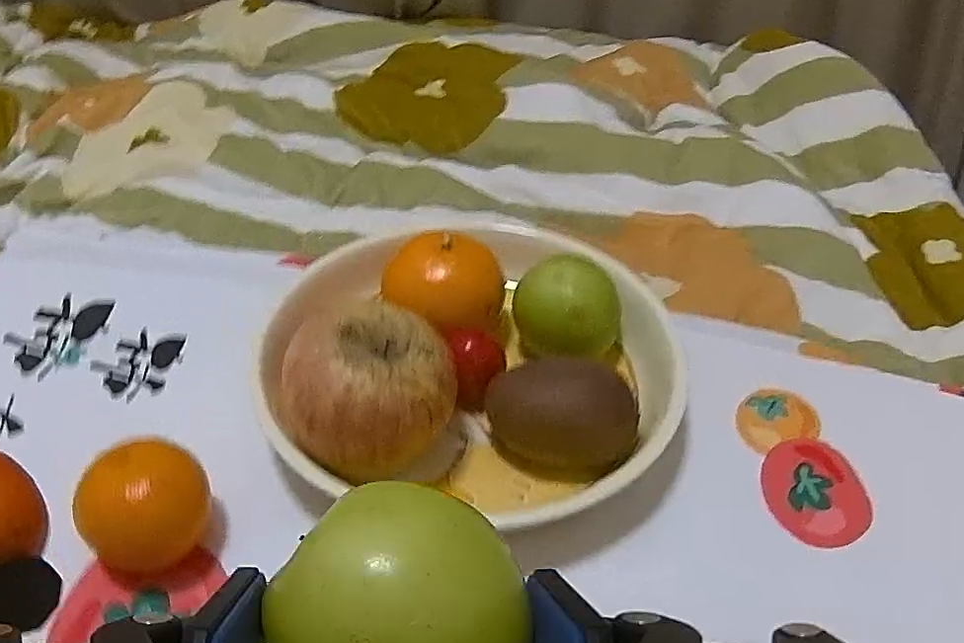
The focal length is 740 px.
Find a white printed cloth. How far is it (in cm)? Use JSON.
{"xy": [872, 593], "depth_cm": 26.1}
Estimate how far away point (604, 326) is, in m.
0.334
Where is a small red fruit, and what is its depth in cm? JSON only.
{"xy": [475, 360], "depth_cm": 32.4}
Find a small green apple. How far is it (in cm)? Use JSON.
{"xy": [567, 303], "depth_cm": 33.0}
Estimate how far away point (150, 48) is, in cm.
127.1
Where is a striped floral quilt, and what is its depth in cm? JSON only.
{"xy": [479, 87], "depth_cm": 90.0}
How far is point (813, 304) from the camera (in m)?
0.628
